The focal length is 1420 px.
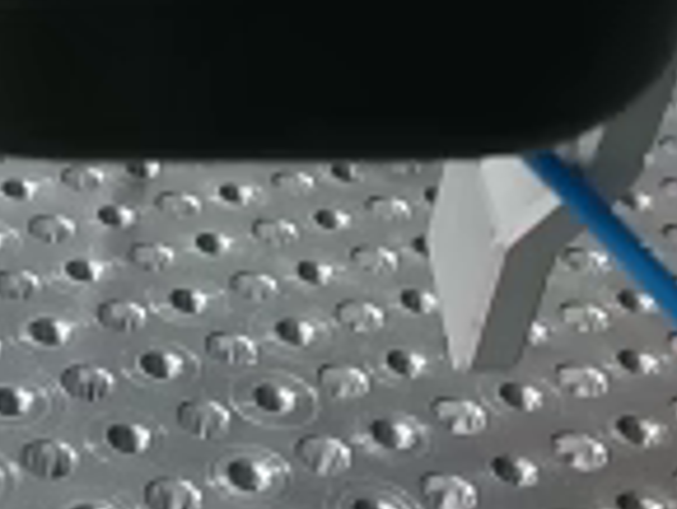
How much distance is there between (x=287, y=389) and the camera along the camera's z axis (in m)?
0.24

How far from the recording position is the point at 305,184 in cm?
29.8

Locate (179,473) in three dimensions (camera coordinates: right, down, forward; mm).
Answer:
(-24, 34, 218)

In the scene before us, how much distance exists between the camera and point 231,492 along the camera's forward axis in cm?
21.8

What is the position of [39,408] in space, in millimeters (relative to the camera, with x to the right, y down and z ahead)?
(-47, 25, 223)

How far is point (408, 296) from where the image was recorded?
274 millimetres

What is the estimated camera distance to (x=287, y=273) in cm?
27.0

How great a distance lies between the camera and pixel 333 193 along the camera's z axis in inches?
11.67

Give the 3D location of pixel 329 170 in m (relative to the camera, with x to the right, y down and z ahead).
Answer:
(-0.002, -0.018, 0.304)

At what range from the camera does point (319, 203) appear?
0.962 feet

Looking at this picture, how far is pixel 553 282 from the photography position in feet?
0.94

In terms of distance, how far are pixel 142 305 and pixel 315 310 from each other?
0.106 feet

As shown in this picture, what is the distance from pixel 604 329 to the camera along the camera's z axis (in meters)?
0.28
